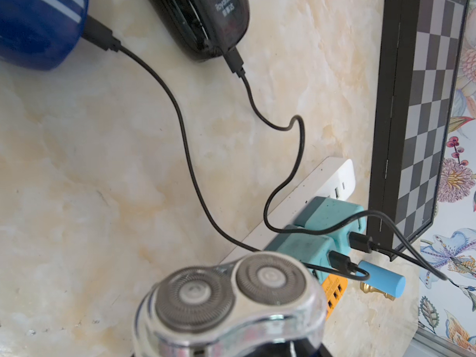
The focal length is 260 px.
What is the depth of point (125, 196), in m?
0.16
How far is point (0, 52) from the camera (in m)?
0.10
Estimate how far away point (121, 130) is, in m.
0.15
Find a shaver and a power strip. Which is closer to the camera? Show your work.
Shaver: at (229, 323), depth: about 6.3 cm
Power strip: at (330, 180), depth: about 25.8 cm
Compare the depths: 6.3 < 25.8
Answer: shaver
